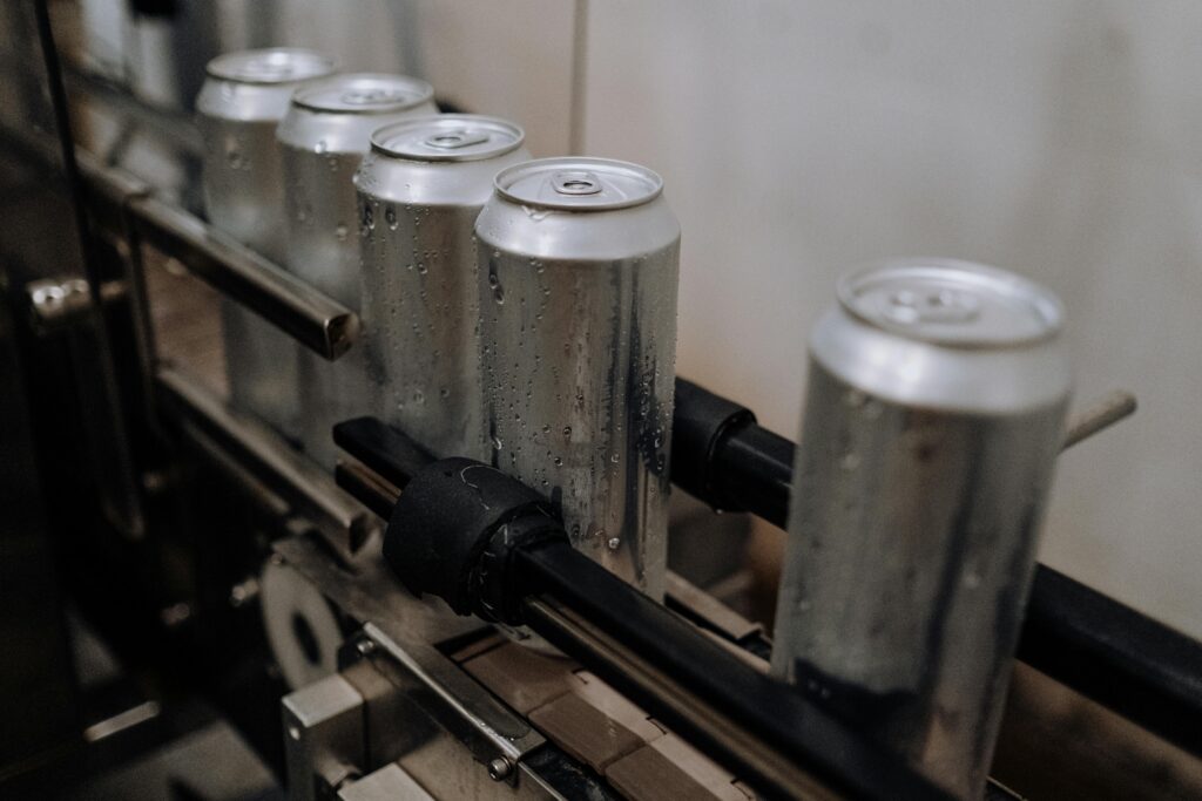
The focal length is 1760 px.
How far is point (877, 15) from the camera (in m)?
0.660
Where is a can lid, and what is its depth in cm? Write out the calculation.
Position in the image: (951, 304)
Edge pixels: (838, 290), (1061, 316)
Apparent size = √((1061 − 838)² + (316 − 290)²) = 225 px
True size ≈ 5.7 cm
Distance = focal length × true size ÷ apparent size = 1760 × 5.7 ÷ 225 = 44.6 cm
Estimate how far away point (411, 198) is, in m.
0.567
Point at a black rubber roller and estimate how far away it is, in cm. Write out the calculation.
Position in the image: (463, 535)
Edge pixels: (393, 570), (538, 494)
Apparent size = √((538 − 393)² + (570 − 494)²) = 164 px
True size ≈ 5.0 cm
Distance = focal length × true size ÷ apparent size = 1760 × 5.0 ÷ 164 = 53.7 cm
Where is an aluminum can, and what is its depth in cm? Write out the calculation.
Position in the image: (585, 348)
Edge pixels: (562, 161), (613, 571)
Apparent size = √((613 − 562)² + (571 − 161)²) = 413 px
True size ≈ 12.6 cm
Distance = focal length × true size ÷ apparent size = 1760 × 12.6 ÷ 413 = 53.7 cm
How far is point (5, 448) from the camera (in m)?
0.787
